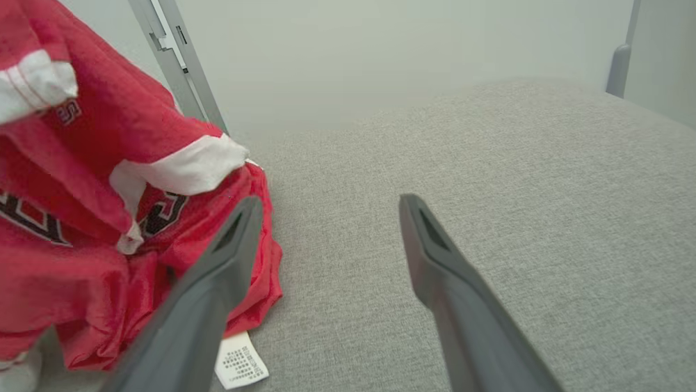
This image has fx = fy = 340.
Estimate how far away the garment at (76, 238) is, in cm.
18.2
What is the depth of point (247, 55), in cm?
70.4
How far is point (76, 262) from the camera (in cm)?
18.4
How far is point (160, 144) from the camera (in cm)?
20.2
